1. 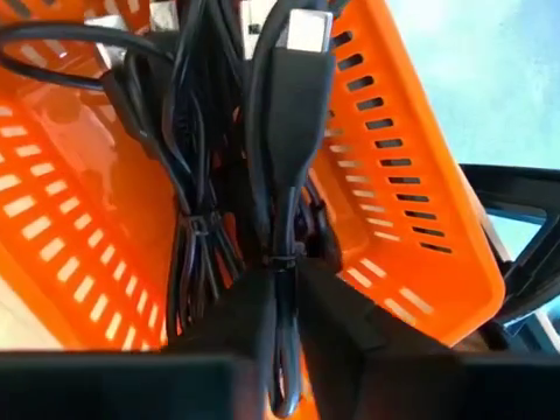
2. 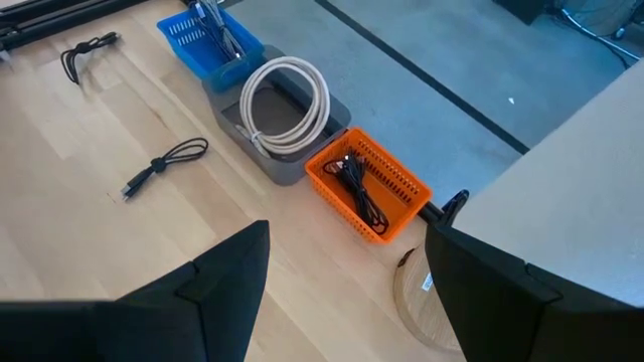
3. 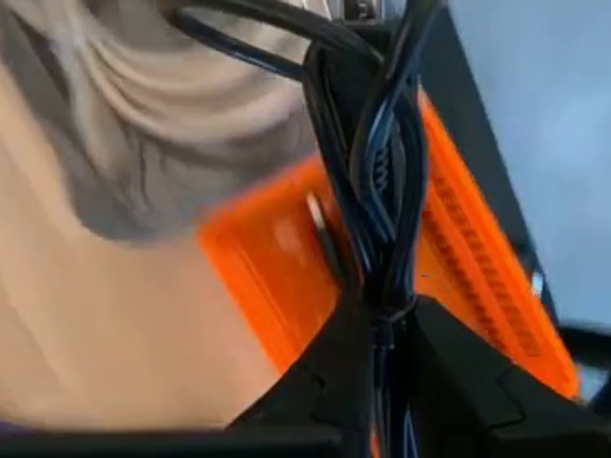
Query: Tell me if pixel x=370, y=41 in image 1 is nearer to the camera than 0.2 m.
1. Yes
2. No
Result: 1
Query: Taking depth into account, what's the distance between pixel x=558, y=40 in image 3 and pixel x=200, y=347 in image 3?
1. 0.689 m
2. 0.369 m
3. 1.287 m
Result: 3
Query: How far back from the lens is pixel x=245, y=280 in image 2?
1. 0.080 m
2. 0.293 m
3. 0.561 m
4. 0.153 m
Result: 1
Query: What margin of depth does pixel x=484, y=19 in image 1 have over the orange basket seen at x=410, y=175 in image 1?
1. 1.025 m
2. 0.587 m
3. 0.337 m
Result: 1
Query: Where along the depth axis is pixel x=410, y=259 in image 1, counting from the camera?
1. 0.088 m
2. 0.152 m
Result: 2
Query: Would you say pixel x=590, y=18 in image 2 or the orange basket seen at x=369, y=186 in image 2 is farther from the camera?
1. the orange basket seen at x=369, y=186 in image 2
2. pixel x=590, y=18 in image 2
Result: 2
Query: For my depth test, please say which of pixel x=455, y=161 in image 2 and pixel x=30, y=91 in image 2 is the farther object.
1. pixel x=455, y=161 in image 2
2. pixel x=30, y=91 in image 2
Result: 1
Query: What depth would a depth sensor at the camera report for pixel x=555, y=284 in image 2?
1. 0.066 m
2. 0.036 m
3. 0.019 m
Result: 1
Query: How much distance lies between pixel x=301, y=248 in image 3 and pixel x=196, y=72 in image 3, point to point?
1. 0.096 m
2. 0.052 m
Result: 1
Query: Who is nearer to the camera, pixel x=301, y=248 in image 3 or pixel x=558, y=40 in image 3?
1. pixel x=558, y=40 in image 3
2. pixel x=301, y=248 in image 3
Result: 2
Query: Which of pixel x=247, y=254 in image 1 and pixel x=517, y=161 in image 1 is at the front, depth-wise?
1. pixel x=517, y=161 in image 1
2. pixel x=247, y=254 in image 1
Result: 2
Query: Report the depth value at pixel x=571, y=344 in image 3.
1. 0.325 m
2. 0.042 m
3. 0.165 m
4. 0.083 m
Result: 1
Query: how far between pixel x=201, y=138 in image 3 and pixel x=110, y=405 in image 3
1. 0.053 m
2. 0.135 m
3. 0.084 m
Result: 2
